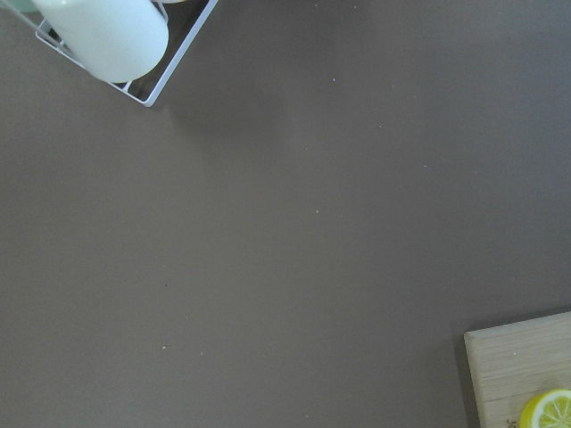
what depth is the surface at (551,266) at

16.4 inches.

what depth is the surface at (339,401) at

16.3 inches.

what depth is the surface at (4,386) at

16.4 inches.

what depth is the surface at (186,166) at

16.5 inches.

what depth is the surface at (78,77) at

16.6 inches.

what depth is the surface at (367,226) at

16.4 inches.

